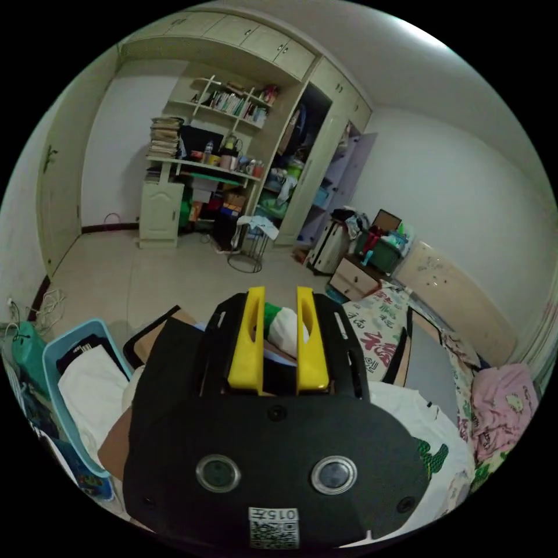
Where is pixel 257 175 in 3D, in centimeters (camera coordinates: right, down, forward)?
(-34.4, -162.5, 211.4)

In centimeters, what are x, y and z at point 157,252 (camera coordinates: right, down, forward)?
(-171.6, -45.3, 187.1)

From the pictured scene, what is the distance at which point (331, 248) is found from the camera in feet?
9.212

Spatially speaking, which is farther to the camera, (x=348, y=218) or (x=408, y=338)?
(x=348, y=218)

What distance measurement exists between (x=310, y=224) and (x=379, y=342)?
3441 millimetres

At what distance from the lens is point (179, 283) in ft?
5.337

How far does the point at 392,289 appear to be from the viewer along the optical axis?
2005mm

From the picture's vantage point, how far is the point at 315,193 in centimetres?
284.9

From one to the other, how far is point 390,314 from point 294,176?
2498mm

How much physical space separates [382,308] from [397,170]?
2775mm

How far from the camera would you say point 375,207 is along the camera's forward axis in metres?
2.644

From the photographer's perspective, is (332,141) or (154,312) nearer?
(154,312)

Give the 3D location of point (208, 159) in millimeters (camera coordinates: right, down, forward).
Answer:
(-940, -1640, 1647)

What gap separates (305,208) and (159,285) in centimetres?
277.5

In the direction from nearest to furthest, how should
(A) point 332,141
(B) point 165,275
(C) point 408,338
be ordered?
(C) point 408,338
(B) point 165,275
(A) point 332,141

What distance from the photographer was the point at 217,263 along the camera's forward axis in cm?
221.0

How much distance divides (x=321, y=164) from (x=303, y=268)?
6.574 feet

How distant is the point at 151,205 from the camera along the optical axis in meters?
1.526

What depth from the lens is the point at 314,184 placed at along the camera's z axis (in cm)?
269.2

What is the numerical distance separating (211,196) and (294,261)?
1.962m

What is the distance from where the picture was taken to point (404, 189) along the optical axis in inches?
85.22

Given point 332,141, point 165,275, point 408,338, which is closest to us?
point 408,338

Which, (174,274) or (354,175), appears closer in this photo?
(174,274)
